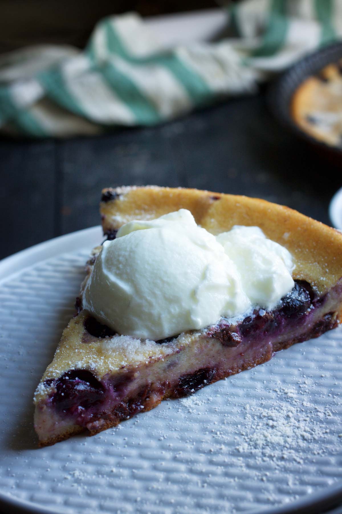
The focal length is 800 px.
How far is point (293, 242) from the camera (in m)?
0.260
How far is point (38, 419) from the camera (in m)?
0.222
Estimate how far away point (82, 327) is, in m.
0.243
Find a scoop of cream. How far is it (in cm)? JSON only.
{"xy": [182, 277], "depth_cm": 23.6}
